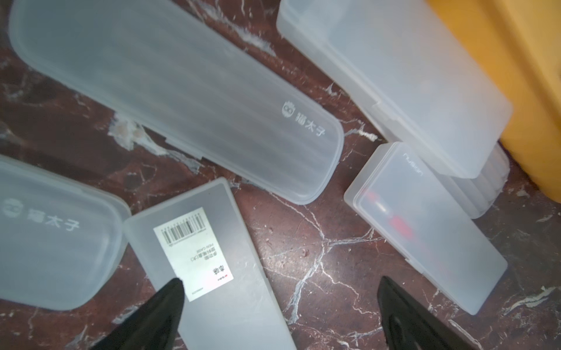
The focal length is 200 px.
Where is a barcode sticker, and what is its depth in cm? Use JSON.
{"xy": [212, 257], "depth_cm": 14.4}
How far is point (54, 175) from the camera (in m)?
0.135
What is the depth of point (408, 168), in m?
0.171
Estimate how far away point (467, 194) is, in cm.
20.3
